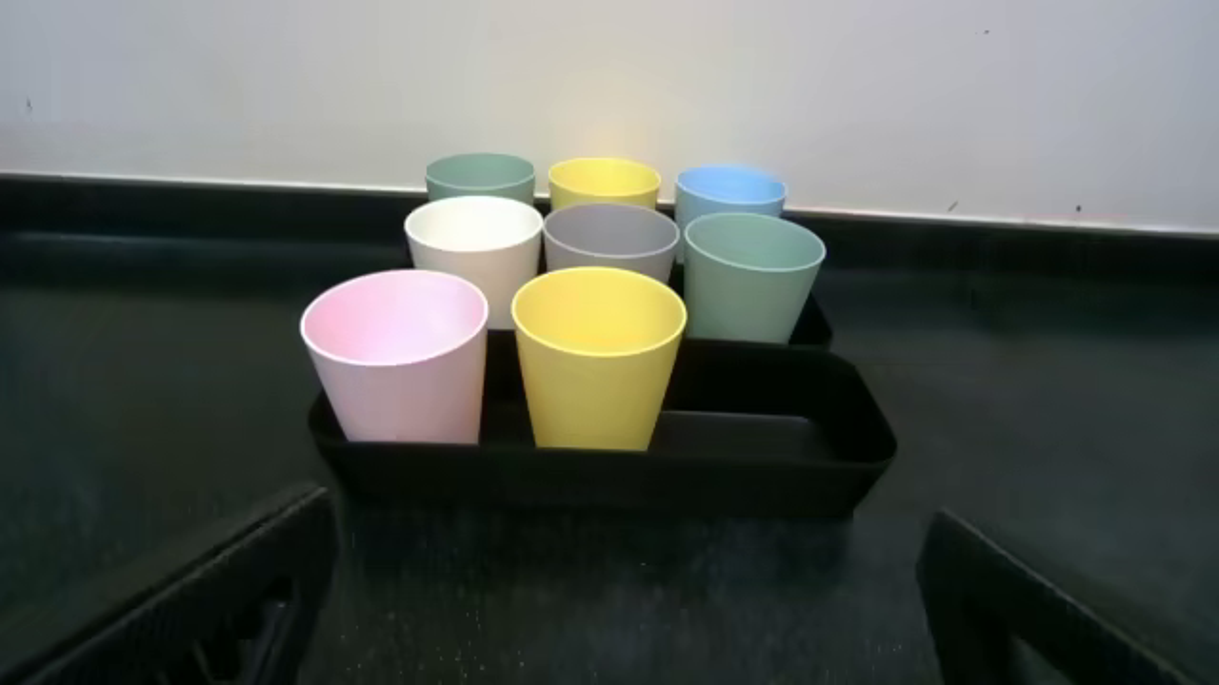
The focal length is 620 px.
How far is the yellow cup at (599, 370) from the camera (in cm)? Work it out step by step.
Physical size ≈ 8.9 cm
Edge pixels: (599, 267), (599, 448)
Size in the image = 448 - 267 = 181 px
Depth = focal length × physical size / size in the image = 620 × 8.9 / 181 = 30.5 cm
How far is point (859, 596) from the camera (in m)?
0.273
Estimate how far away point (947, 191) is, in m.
0.498
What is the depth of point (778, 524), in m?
0.301
